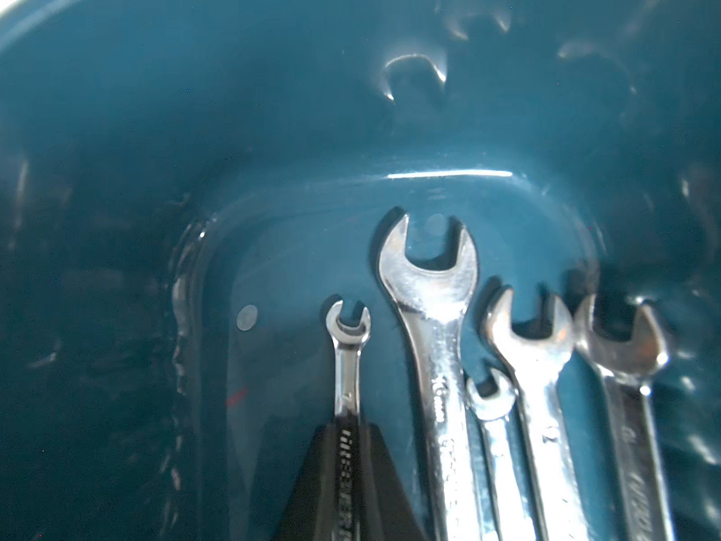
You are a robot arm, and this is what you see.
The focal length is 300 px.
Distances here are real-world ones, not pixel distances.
Q1. How much is the distance from the spot at (572, 300) to the spot at (282, 26)?
A1. Close to 10.7 cm.

Q2. Looking at this photo, is the spot at (301, 79) farther from the camera than the spot at (572, 300)?
A2. No

Q3. which is deeper the spot at (660, 78) or the spot at (554, 392)
A3. That's the spot at (554, 392).

Q4. Determine whether the spot at (339, 435) or the spot at (282, 26) is closer to the camera.
A4. It looks like the spot at (282, 26) is nearer.

Q5. What's the z-distance of the spot at (127, 182) from the camera?
A5. Estimated at 7.3 cm.

Q6. Tell me the distance between the spot at (301, 79) and the spot at (339, 435).
A6. It's about 9.1 cm.

